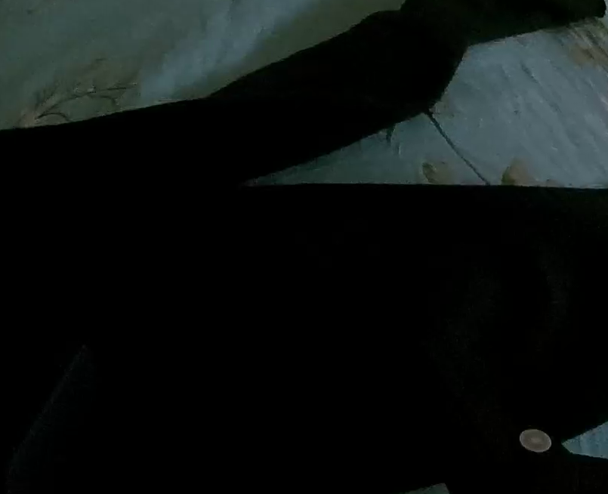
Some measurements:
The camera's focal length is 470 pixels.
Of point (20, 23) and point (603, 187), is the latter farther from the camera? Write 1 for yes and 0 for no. 0
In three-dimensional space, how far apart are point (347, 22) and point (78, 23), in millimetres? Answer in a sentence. In the real scene, point (347, 22) and point (78, 23) are separated by 203mm, point to point.
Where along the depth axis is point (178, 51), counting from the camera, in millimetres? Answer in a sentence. Looking through the camera, point (178, 51) is about 283mm away.
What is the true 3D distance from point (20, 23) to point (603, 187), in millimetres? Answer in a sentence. The distance separating point (20, 23) and point (603, 187) is roughly 443mm.
